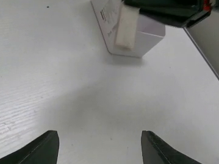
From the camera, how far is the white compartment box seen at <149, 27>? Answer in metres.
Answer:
~0.488 m
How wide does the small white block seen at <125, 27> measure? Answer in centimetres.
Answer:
~2.2 cm
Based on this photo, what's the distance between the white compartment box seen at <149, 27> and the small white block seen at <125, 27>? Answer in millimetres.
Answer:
~249 mm
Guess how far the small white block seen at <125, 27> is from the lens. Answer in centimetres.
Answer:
~26.0 cm
